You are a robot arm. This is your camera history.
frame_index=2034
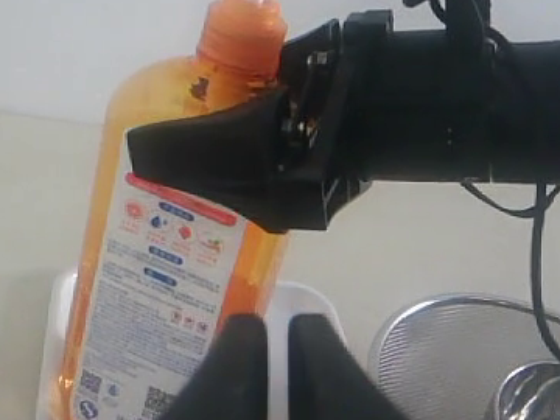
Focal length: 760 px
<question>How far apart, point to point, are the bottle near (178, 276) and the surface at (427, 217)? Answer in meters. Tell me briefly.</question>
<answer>approx 0.434 metres</answer>
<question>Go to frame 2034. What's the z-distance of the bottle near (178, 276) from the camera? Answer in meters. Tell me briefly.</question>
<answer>The bottle near (178, 276) sits about 0.333 metres away.</answer>
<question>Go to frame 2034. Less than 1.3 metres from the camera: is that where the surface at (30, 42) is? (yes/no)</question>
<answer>yes</answer>
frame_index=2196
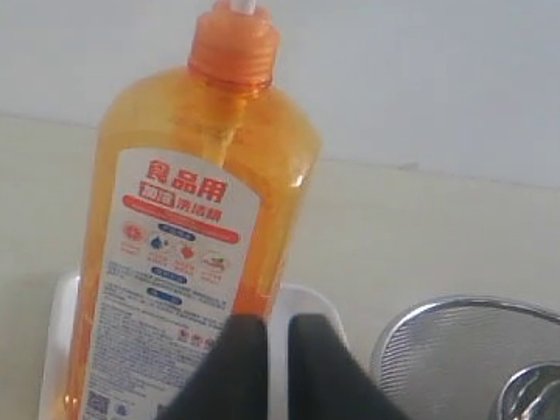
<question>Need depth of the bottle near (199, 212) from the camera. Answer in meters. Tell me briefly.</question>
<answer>0.315 metres from the camera.</answer>
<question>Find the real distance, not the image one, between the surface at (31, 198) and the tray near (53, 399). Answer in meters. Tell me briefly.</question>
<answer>That's roughly 0.199 metres.</answer>
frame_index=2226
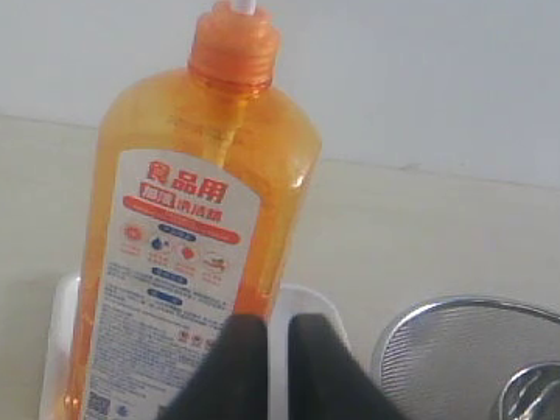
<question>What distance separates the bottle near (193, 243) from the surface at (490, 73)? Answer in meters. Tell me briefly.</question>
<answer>Just about 0.515 metres.</answer>
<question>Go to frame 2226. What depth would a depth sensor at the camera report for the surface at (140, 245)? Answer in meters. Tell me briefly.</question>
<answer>About 0.331 metres from the camera.</answer>
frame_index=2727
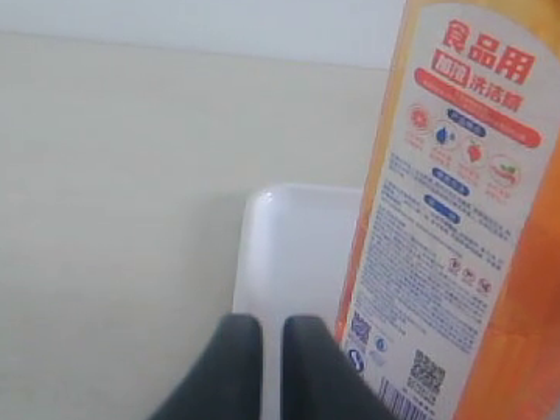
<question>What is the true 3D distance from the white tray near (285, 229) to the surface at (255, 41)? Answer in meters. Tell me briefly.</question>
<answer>It's about 0.241 metres.</answer>
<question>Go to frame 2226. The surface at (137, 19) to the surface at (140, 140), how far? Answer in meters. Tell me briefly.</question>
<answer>Just about 0.367 metres.</answer>
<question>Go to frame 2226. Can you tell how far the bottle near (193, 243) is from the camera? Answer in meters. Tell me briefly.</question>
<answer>It's 0.323 metres away.</answer>
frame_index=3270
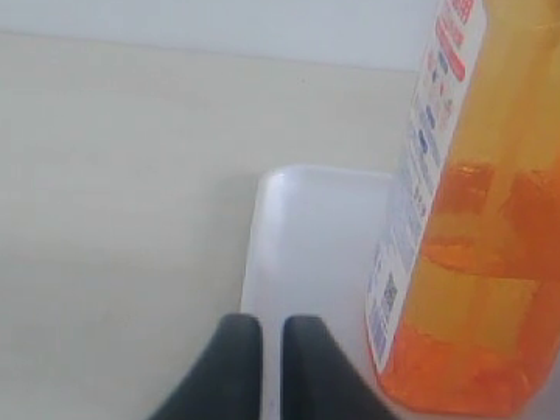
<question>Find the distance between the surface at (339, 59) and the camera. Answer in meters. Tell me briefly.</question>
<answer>Roughly 0.644 metres from the viewpoint.</answer>
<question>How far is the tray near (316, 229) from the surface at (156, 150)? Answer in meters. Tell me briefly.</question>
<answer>About 0.127 metres.</answer>
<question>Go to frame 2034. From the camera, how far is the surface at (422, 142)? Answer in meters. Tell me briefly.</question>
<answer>Around 0.271 metres.</answer>
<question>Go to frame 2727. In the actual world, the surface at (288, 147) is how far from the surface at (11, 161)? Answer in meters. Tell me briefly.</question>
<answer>They're about 0.180 metres apart.</answer>
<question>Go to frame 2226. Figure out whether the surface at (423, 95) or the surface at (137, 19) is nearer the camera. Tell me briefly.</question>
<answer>I'd say the surface at (137, 19).</answer>
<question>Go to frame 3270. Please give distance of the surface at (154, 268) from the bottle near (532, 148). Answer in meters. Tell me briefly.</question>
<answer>roughly 0.220 metres</answer>
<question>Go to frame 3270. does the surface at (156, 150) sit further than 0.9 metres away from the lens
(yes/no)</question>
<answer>no</answer>
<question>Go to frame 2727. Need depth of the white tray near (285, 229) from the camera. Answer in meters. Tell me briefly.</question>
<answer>Roughly 0.446 metres from the viewpoint.</answer>
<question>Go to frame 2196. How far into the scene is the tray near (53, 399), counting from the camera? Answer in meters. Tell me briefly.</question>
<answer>0.429 metres or so.</answer>
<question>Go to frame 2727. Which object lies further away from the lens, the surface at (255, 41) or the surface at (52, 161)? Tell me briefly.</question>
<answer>The surface at (255, 41) sits farther back.</answer>
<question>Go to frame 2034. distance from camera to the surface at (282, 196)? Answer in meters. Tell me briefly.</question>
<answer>I'd say 0.272 metres.</answer>
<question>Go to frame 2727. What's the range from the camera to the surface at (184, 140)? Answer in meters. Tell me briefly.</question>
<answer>0.518 metres.</answer>
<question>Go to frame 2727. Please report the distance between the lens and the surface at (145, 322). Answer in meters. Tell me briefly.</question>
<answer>Somewhere near 0.373 metres.</answer>
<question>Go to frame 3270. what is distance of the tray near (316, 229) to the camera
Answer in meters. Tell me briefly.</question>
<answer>The camera is 0.448 metres from the tray near (316, 229).</answer>
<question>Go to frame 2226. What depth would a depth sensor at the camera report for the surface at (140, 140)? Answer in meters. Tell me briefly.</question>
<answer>Roughly 0.308 metres from the viewpoint.</answer>
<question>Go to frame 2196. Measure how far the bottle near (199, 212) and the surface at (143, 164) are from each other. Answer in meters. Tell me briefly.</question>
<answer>About 0.030 metres apart.</answer>
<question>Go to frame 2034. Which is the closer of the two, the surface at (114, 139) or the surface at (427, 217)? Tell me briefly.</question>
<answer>It looks like the surface at (114, 139) is nearer.</answer>
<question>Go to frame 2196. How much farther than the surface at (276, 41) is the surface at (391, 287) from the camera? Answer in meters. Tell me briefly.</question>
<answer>Roughly 0.299 metres.</answer>
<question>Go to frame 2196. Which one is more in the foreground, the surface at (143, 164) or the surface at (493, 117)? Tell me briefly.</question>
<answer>It looks like the surface at (143, 164) is nearer.</answer>
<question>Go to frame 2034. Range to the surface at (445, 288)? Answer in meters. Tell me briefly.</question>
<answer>Roughly 0.632 metres from the viewpoint.</answer>
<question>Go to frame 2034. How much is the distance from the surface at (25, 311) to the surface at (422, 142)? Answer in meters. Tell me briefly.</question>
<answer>Estimated: 0.307 metres.</answer>
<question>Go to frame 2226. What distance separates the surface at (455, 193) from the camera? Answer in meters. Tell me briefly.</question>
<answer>It's 0.786 metres away.</answer>
